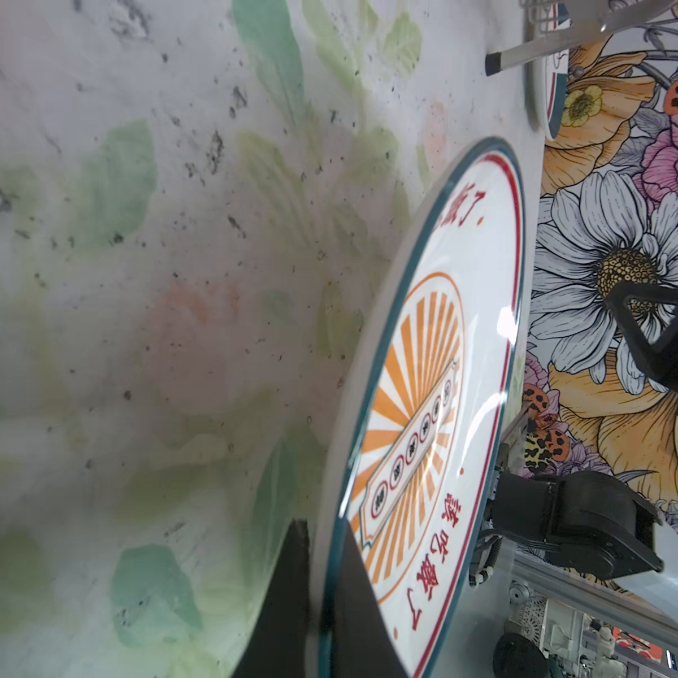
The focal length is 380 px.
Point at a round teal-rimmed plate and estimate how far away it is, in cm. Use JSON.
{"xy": [414, 443], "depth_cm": 15.8}
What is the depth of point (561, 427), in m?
0.691
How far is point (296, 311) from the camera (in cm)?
16.1
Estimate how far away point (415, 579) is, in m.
0.172
